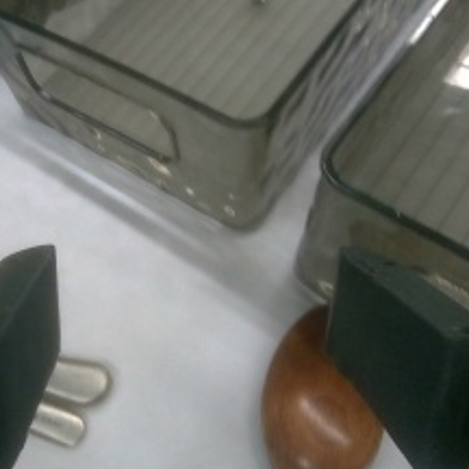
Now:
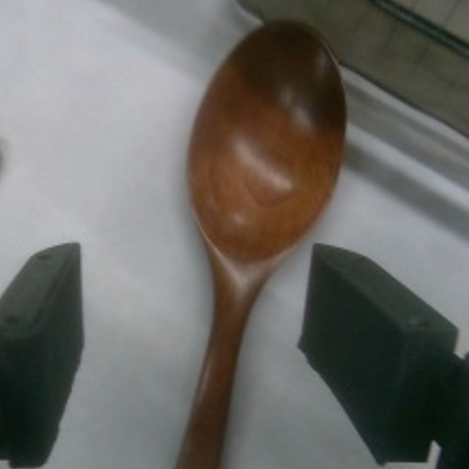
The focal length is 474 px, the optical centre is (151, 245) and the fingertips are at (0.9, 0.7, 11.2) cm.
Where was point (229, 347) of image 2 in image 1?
out of view
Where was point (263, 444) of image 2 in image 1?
out of view
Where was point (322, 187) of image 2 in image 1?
[371, 435]
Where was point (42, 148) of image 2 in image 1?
[145, 377]
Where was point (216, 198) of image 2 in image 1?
[283, 436]
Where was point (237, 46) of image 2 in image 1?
[301, 318]
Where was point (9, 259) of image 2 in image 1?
out of view
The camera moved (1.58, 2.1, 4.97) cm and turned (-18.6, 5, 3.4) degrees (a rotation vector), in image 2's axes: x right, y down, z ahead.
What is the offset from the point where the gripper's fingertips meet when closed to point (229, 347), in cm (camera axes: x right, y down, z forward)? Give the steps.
Same point in image 1: out of view, so can't triangulate
Estimated depth ~ 13.1 cm
Right of the camera = (x - centre x) * depth / focal length = (229 - 151) * 13.1 / 474 = 2.2 cm
Down from the camera = (y - centre y) * depth / focal length = (347 - 245) * 13.1 / 474 = 2.8 cm
From the fingertips = (right, down, depth) - fingertips = (2.2, 2.8, 13.1) - (0.9, 0.7, 11.2) = (1.3, 2.1, 1.9) cm
If I closed now, would that point be between the fingertips? no
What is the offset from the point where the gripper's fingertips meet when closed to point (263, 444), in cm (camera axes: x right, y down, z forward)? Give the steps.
Same point in image 1: out of view, so can't triangulate
Estimated depth ~ 13.3 cm
Right of the camera = (x - centre x) * depth / focal length = (263 - 151) * 13.3 / 474 = 3.1 cm
Down from the camera = (y - centre y) * depth / focal length = (444 - 245) * 13.3 / 474 = 5.6 cm
From the fingertips = (right, down, depth) - fingertips = (3.1, 5.6, 13.3) - (0.9, 0.7, 11.2) = (2.2, 4.9, 2.1) cm
If I closed now, would that point be between the fingertips? no
